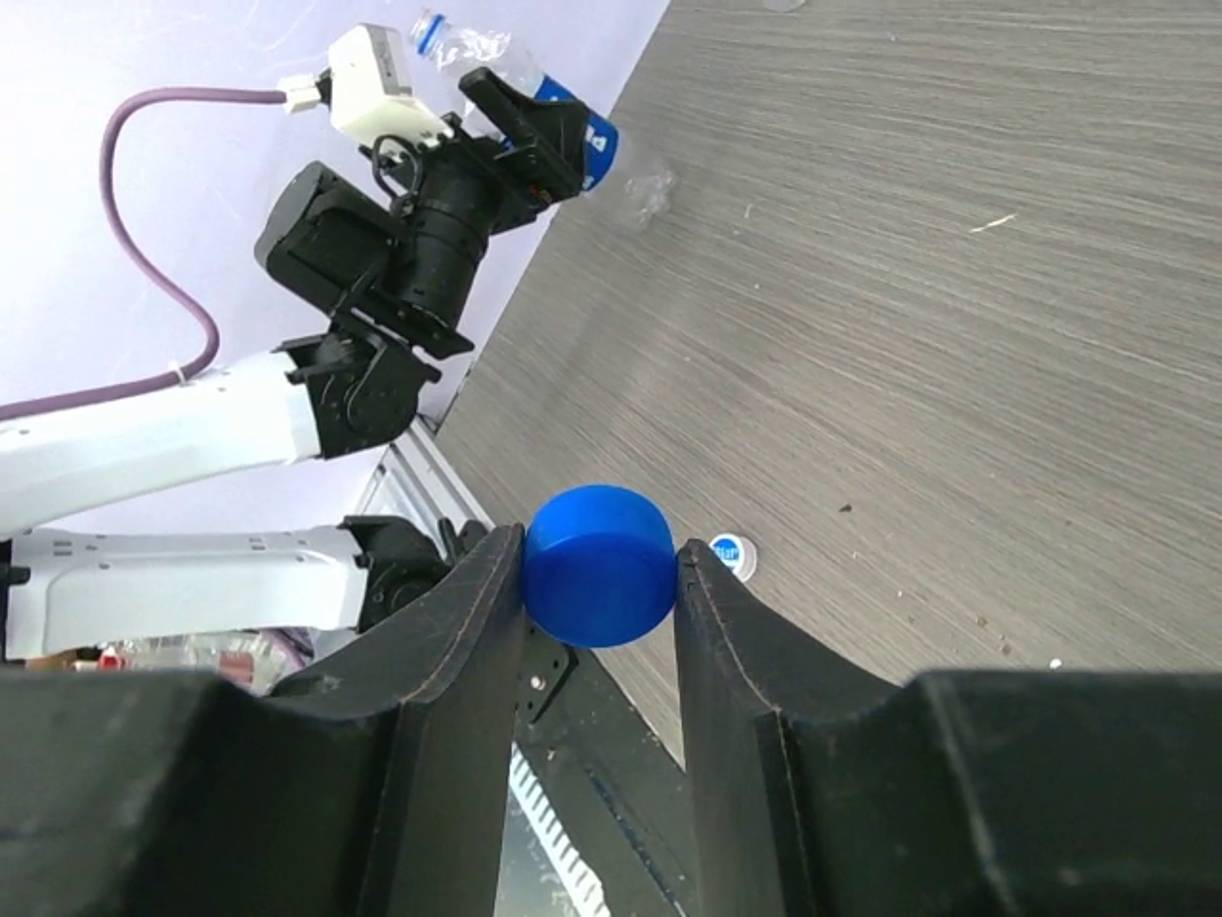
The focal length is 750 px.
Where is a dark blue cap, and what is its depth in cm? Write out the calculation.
Location: (600, 572)
Edges: (600, 486), (600, 646)
Apparent size = 646 - 486 = 160 px
Actual size ~ 3.0 cm
Distance from the camera = focal length * actual size / apparent size = 750 * 3.0 / 160 = 14.1 cm
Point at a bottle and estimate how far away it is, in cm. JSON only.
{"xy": [631, 180], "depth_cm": 66.4}
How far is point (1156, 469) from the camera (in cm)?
33.3
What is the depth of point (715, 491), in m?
0.508
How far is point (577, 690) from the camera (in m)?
0.547
